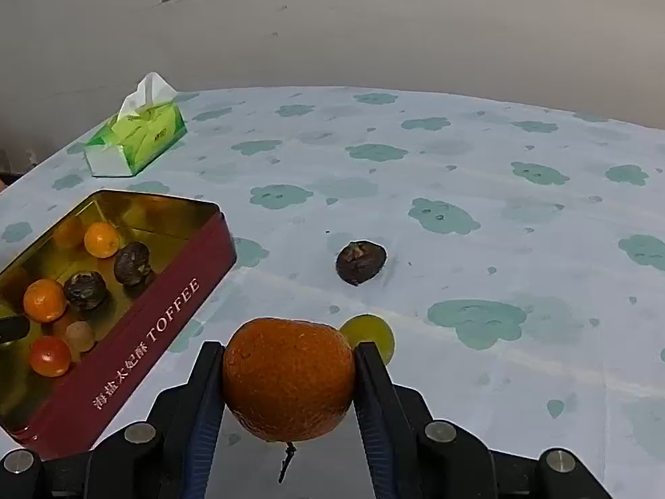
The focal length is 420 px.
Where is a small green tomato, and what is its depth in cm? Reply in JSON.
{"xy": [369, 331], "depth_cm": 23.3}
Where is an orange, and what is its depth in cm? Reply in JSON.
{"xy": [288, 380], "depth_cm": 10.0}
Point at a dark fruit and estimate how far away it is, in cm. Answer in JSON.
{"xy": [361, 262], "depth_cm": 29.9}
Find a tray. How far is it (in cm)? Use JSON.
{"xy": [150, 336], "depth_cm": 27.0}
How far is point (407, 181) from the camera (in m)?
0.41
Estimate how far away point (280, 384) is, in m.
0.10
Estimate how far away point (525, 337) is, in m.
0.24
